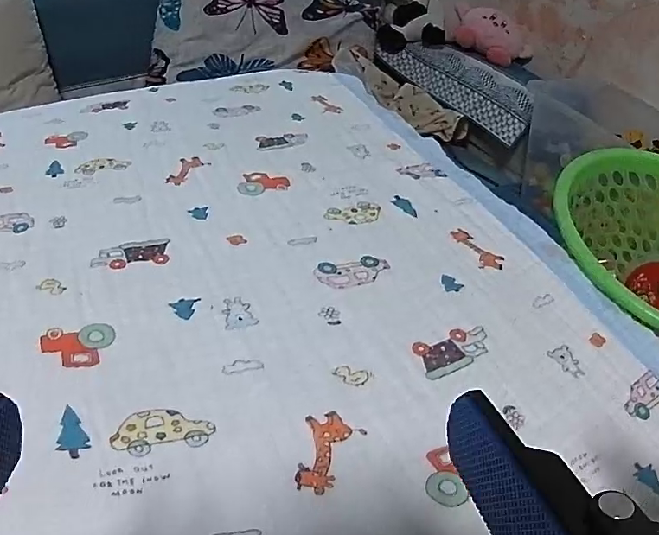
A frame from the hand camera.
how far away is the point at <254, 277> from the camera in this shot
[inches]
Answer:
13.7in
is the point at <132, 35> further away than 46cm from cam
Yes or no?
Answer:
yes
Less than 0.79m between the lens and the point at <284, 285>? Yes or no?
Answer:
yes
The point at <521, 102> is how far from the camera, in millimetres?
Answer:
1097mm
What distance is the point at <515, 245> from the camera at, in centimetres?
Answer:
41.5cm
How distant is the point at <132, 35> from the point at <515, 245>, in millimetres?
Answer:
1106mm
